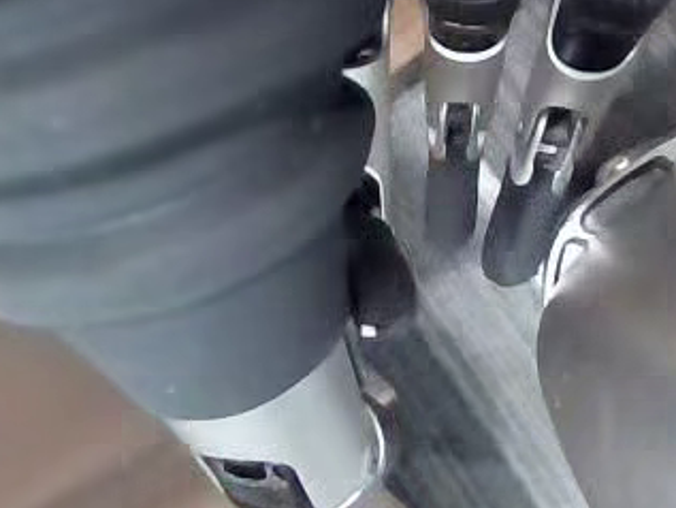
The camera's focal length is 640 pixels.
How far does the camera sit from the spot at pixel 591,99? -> Maybe 138 millimetres.
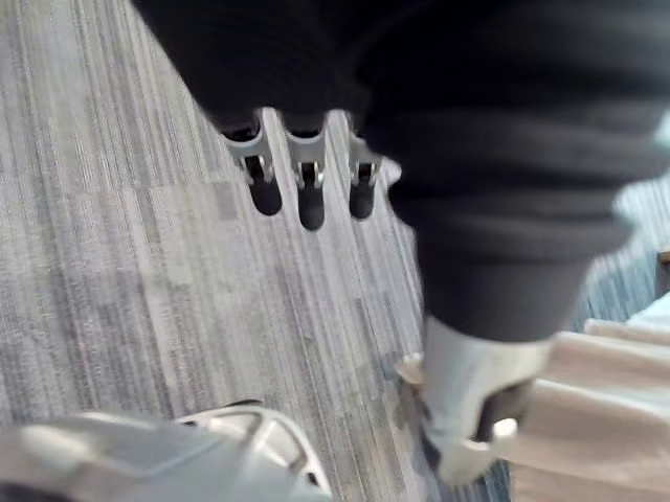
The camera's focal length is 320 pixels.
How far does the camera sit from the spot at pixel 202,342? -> Maybe 531 millimetres.
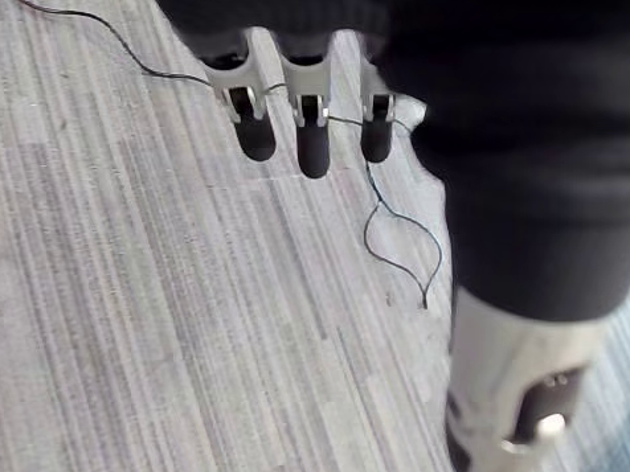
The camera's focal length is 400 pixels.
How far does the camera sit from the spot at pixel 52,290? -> Maybe 580 millimetres.
